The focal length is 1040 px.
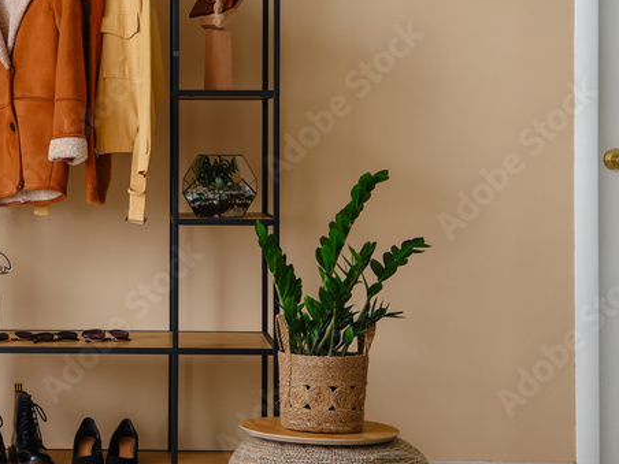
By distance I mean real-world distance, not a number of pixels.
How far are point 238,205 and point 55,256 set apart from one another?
62 centimetres

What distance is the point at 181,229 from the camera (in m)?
3.03

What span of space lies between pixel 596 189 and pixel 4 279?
68.6 inches

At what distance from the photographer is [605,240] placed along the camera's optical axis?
3177 mm

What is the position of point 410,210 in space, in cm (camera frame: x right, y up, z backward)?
(29, 7, -311)

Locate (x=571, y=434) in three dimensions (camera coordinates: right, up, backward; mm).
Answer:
(753, -582, -3189)

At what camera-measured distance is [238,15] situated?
300 cm

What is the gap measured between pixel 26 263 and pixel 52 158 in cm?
52

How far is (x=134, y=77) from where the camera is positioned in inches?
106

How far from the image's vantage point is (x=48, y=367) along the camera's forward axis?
3.02 metres

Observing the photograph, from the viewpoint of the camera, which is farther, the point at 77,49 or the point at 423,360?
the point at 423,360

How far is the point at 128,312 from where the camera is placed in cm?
304

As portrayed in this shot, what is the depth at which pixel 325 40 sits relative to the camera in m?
3.05

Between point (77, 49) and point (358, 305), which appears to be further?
point (358, 305)

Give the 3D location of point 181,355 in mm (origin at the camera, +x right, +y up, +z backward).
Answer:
(-375, -359, -3050)

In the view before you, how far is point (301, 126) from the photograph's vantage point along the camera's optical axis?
10.0ft

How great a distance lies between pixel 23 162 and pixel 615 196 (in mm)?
1722

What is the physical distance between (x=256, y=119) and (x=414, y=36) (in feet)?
1.72

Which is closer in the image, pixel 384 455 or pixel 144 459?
pixel 384 455

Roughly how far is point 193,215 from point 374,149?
607 millimetres

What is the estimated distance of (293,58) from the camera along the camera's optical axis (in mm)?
3045
